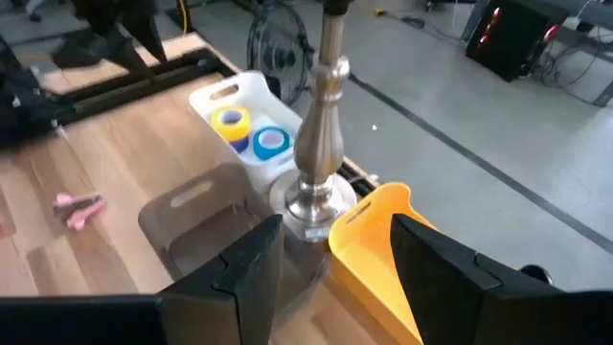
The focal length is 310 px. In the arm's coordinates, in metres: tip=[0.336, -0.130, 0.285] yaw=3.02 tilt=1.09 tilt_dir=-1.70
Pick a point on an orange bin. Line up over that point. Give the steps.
Orange bin: pixel (377, 250)
Going straight down, the gripper lands: below the picture
Error right in the picture ≈ 0.086 m
Error up in the picture ≈ 0.147 m
Picture right, in the arm's axes = (cos(yaw), sin(yaw)) = (cos(3.02), sin(3.02)) = (-0.993, 0.121)
Picture up, in the arm's axes = (-sin(yaw), cos(yaw)) = (-0.121, -0.993)
Move = error right × picture right + error up × picture up = 0.086 × (-0.993, 0.121) + 0.147 × (-0.121, -0.993) = (-0.103, -0.136) m
New position = tip + move = (0.336, -0.130) + (-0.103, -0.136) = (0.233, -0.266) m
Distance to move = √((-0.103)² + (-0.136)²) = 0.171 m
Lined up before the move (within 0.02 m)? 0.171 ≥ 0.02, so no
